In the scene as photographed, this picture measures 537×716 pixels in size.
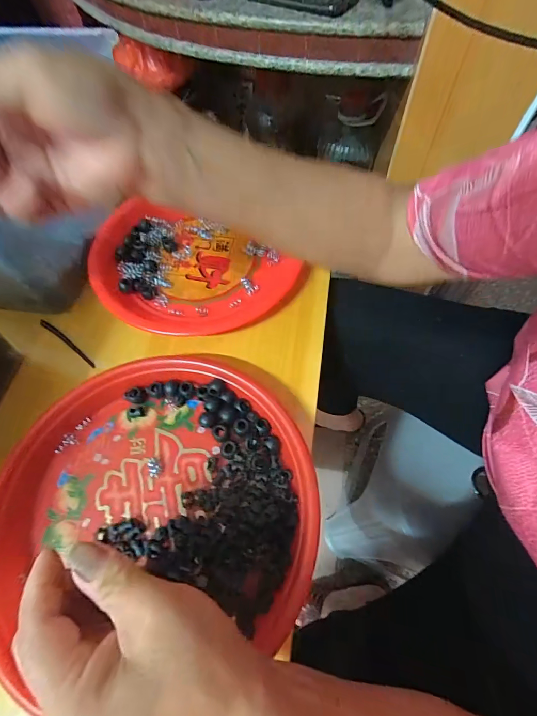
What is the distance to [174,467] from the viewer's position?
0.279m

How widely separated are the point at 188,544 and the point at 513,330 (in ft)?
1.381

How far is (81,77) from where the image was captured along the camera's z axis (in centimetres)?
16.1

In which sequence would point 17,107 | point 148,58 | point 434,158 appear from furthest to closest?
1. point 148,58
2. point 434,158
3. point 17,107

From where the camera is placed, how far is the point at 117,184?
195mm

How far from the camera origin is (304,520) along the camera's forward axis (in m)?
0.240

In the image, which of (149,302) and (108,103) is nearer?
(108,103)

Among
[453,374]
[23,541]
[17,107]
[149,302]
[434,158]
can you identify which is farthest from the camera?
[434,158]

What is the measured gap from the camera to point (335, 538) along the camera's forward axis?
65.9 cm

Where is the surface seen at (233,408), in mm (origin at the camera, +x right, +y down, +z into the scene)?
(-30, 43, 289)

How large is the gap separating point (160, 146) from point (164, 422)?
208 mm

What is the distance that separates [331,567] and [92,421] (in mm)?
599

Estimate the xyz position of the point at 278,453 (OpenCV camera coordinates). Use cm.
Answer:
(0.8, 7.8, 27.3)

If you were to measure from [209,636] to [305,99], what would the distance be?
114.2cm

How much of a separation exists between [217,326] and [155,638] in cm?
23.9

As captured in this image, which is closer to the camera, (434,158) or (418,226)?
(418,226)

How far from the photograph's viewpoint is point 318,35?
49.9cm

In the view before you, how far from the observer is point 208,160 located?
20.5 centimetres

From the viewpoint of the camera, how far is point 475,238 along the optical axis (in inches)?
9.07

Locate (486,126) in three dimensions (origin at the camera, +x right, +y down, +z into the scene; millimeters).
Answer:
(347, -369, 538)

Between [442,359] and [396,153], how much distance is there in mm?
379

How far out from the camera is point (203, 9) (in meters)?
0.514

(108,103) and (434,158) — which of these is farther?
(434,158)
